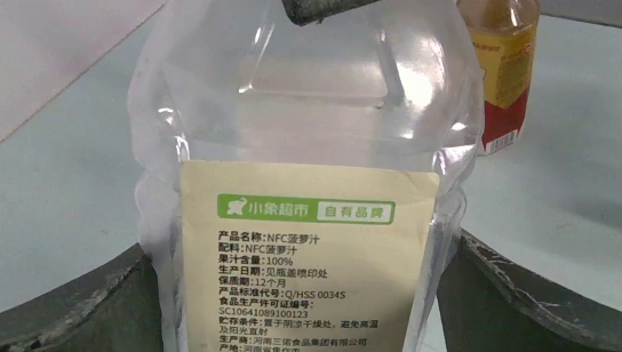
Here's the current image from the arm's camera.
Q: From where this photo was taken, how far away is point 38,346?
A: It's 6.9 centimeters away.
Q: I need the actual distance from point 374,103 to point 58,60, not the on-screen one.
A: My estimate is 68.9 centimeters.
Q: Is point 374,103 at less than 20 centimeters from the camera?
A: Yep.
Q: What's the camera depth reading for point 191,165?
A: 9.6 centimeters.
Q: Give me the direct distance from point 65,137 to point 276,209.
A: It's about 58.7 centimeters.
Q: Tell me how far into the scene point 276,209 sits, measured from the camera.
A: The camera is 9.8 centimeters from point 276,209.
